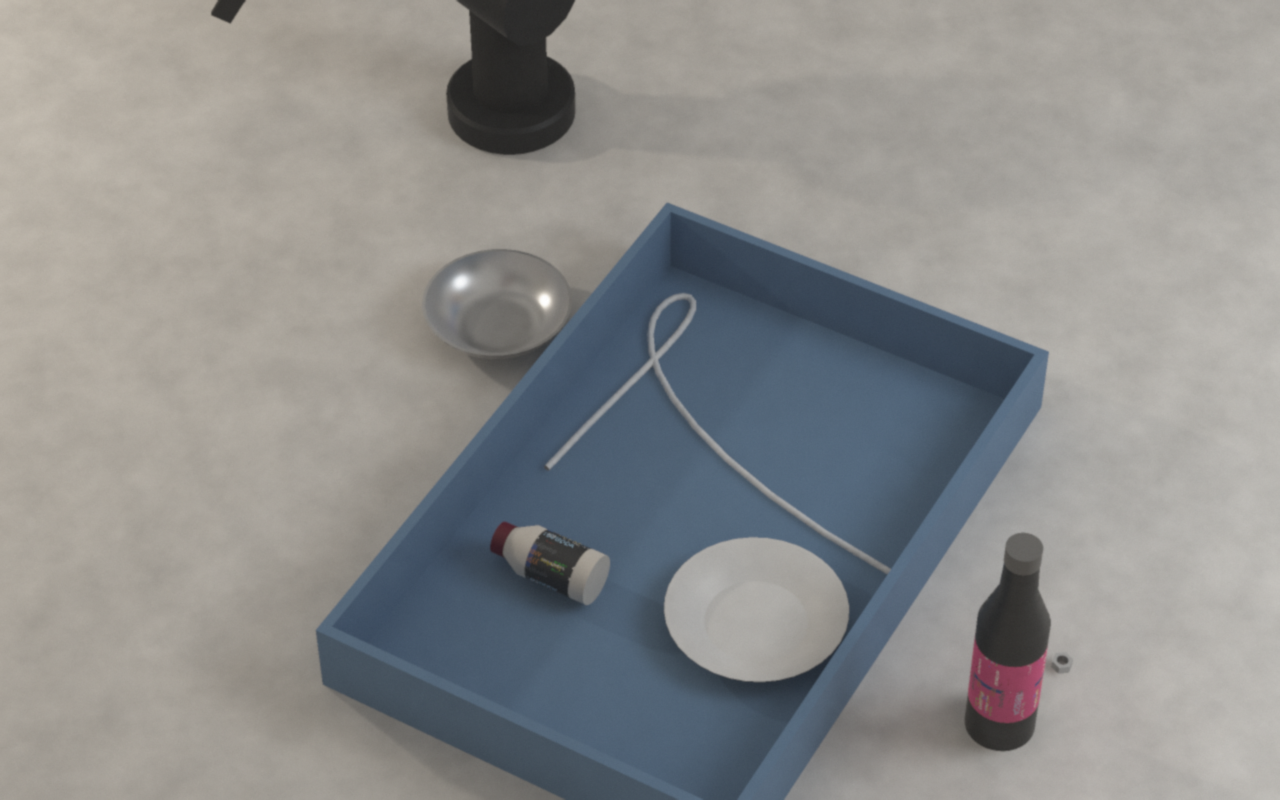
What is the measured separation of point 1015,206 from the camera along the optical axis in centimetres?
300.1

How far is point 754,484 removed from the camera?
274.4 centimetres

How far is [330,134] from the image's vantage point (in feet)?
10.092

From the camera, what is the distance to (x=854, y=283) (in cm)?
282.3

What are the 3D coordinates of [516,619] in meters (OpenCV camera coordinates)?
(-0.108, 0.191, 2.644)

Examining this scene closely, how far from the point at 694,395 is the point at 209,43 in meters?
0.713

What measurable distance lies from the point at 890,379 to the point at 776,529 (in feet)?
0.707

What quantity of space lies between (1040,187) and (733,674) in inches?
27.76

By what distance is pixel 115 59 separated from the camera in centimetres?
315.6

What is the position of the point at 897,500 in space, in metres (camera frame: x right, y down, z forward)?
(0.232, 0.091, 2.736)

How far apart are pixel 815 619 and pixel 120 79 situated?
999 millimetres

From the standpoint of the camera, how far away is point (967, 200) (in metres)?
3.008

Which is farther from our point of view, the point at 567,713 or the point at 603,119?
the point at 603,119

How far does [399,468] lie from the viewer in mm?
2768

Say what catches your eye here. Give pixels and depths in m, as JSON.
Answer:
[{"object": "bowl", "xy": [497, 303], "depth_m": 2.906}]

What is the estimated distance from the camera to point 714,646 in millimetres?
2617

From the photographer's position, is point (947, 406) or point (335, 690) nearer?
point (335, 690)

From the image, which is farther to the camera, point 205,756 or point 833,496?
point 833,496
